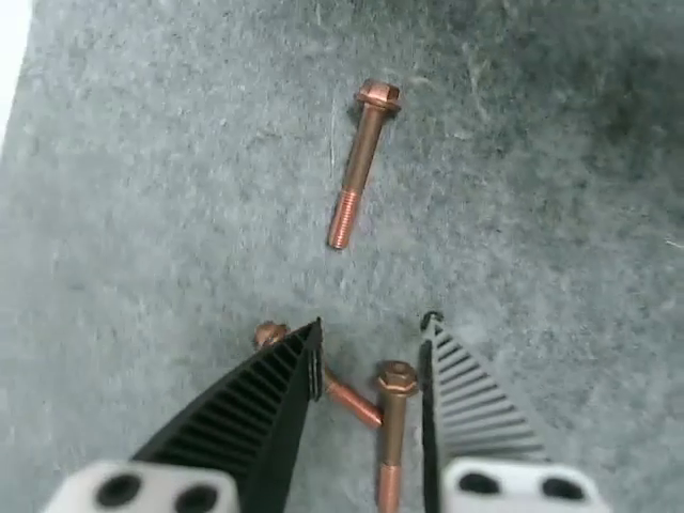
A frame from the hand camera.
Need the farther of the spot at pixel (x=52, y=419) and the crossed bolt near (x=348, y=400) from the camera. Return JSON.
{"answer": "spot at pixel (x=52, y=419)"}
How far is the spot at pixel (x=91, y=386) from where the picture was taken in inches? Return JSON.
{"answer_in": 13.0}
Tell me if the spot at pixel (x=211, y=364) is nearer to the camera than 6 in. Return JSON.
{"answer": false}
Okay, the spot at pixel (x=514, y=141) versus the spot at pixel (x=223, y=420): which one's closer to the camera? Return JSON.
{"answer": "spot at pixel (x=223, y=420)"}
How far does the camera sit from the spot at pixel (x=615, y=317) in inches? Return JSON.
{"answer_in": 7.1}
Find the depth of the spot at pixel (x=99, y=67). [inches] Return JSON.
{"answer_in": 11.3}
